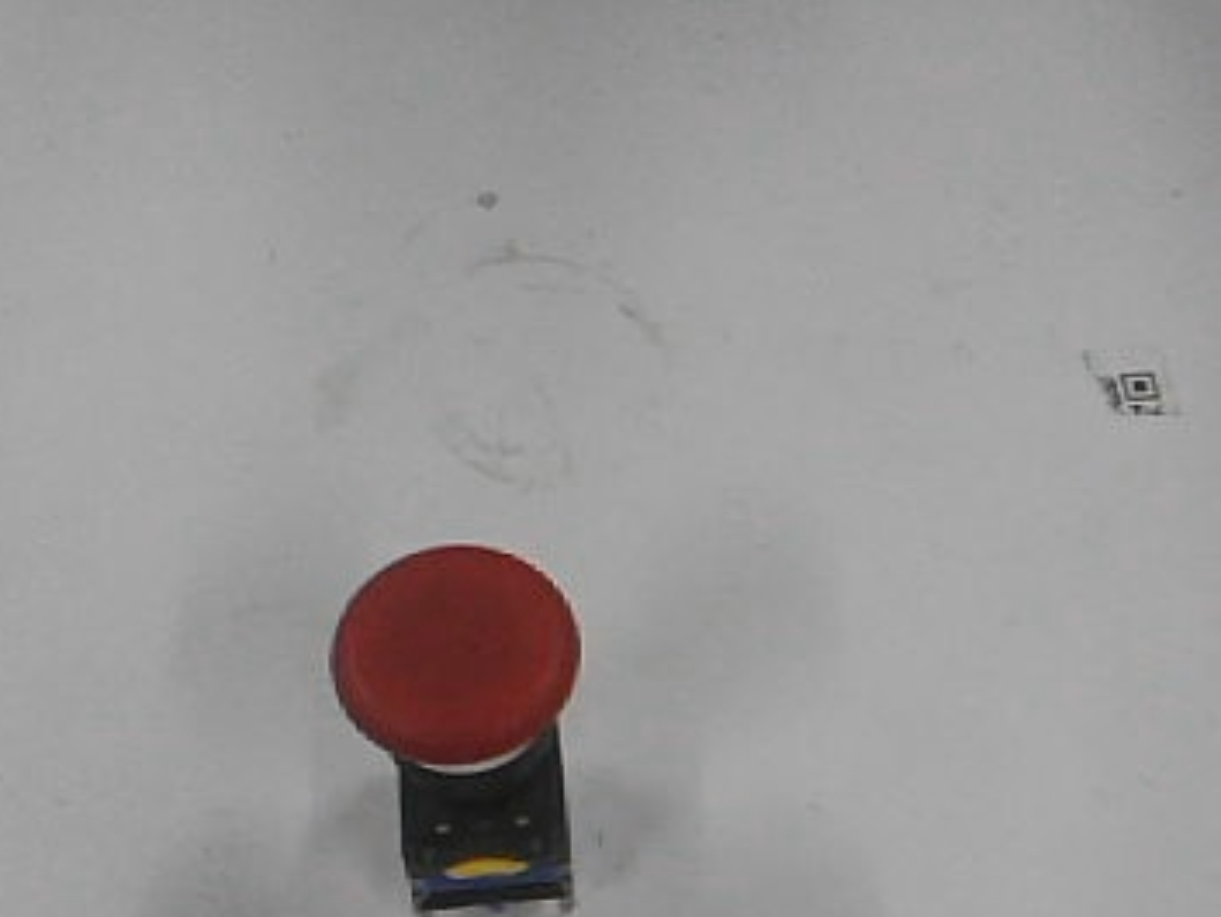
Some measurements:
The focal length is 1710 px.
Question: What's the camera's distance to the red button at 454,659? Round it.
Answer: Around 26 cm

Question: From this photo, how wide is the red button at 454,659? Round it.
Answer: Around 4 cm

